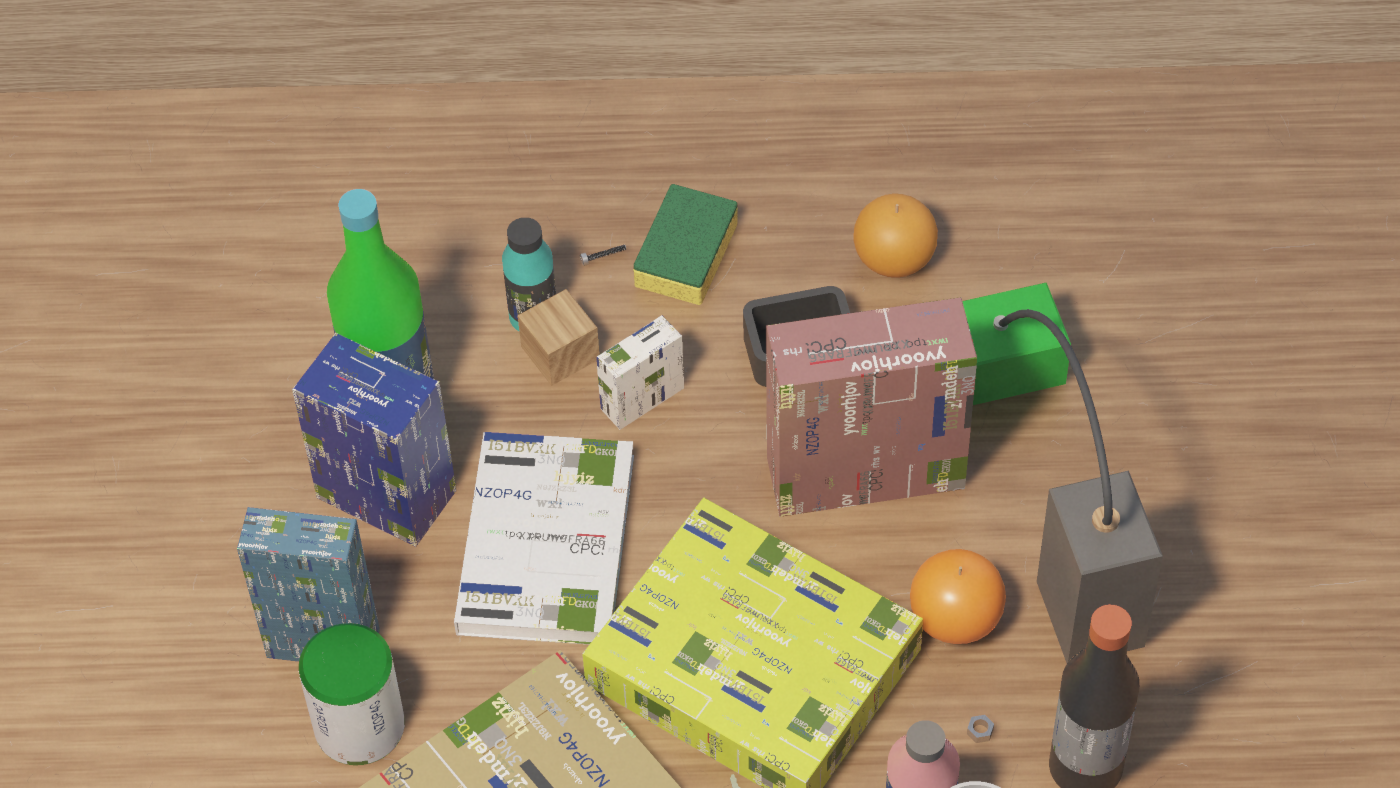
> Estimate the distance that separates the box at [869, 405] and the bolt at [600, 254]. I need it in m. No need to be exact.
0.4 metres or so.
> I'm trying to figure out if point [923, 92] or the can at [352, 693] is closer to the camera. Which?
The can at [352, 693] is in front.
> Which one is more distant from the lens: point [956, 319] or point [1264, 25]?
The more distant is point [1264, 25].
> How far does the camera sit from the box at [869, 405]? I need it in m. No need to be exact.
Roughly 2.6 metres.
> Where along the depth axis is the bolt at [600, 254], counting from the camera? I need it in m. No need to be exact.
The depth is 2.8 metres.
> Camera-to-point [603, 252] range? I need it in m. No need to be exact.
Its depth is about 2.8 metres.
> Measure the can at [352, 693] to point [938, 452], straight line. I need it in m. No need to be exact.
About 0.5 metres, straight-line.
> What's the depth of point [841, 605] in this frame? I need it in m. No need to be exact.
About 2.6 metres from the camera.
